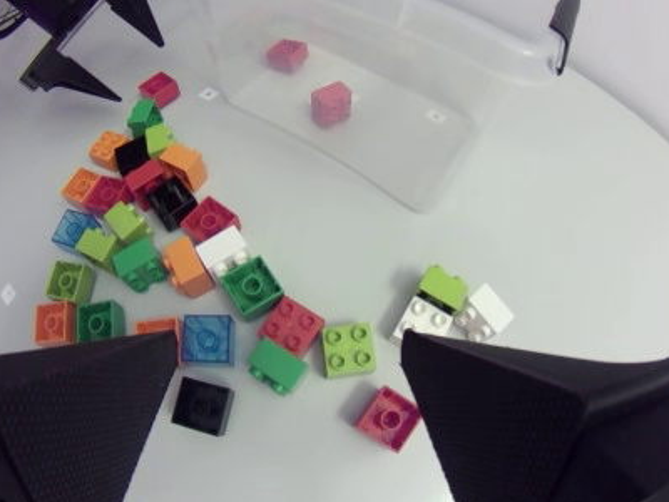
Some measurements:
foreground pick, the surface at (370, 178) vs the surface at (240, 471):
the surface at (240, 471)
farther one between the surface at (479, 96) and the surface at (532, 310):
the surface at (532, 310)
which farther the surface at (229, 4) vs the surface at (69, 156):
the surface at (69, 156)
